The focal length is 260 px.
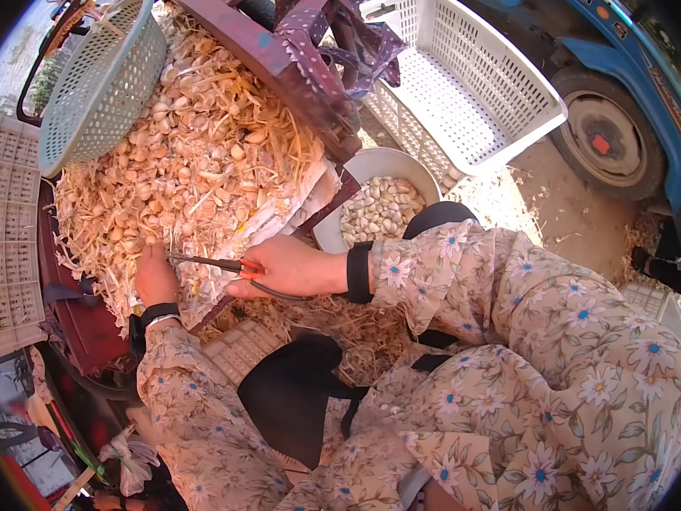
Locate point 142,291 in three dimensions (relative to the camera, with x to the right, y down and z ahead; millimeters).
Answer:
(-309, 54, 319)

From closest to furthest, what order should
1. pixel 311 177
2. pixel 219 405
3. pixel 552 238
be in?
pixel 219 405 < pixel 311 177 < pixel 552 238

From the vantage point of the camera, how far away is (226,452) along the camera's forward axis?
187 mm

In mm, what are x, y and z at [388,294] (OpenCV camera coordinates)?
(47, 38, 255)

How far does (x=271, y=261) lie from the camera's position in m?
0.274

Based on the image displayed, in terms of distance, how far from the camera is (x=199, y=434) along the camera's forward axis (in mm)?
210

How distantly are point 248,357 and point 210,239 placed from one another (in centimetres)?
36.2

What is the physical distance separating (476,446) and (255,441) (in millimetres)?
245

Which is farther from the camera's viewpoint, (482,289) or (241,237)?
(241,237)

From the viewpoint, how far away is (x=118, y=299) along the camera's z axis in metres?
0.361

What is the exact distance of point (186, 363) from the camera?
256mm

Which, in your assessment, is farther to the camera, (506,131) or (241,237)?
(506,131)

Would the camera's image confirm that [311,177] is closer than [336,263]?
No

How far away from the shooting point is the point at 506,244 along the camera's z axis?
0.221 metres

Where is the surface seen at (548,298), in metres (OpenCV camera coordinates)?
(0.154, 0.031, 0.147)

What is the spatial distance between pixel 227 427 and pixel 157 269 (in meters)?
0.257

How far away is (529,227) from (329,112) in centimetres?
77.0

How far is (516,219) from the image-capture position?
676 mm

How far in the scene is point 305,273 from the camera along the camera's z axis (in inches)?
10.52

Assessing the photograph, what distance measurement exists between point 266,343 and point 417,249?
1.968ft

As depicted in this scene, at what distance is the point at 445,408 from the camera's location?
18.5 centimetres

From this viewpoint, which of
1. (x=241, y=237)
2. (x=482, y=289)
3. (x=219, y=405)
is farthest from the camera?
(x=241, y=237)

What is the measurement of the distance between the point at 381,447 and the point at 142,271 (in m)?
0.407
